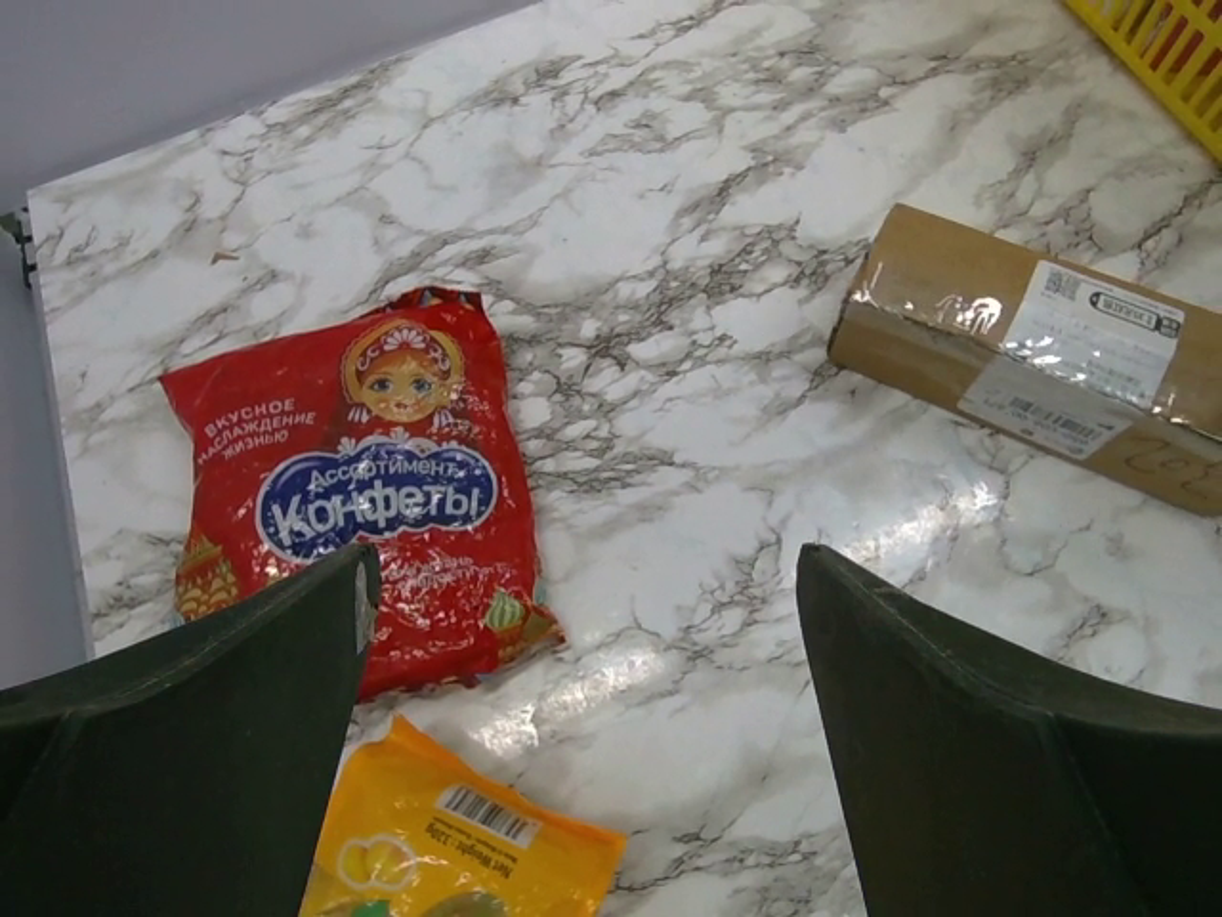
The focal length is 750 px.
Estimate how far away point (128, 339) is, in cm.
51.6
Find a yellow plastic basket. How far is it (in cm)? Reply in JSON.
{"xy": [1169, 39], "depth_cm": 49.2}
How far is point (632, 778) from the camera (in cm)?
39.2
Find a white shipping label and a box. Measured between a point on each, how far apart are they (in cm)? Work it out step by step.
White shipping label: at (1104, 339), depth ~ 37.8 cm
Box: at (1066, 358), depth ~ 37.8 cm
Offset across the image ~ 2.3 cm
Depth offset = 37.8 - 37.8 = 0.0 cm
Straight-line distance = sqrt(offset across the image**2 + depth offset**2) = sqrt(2.3**2 + 0.0**2) = 2.3 cm
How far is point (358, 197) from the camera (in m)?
0.547
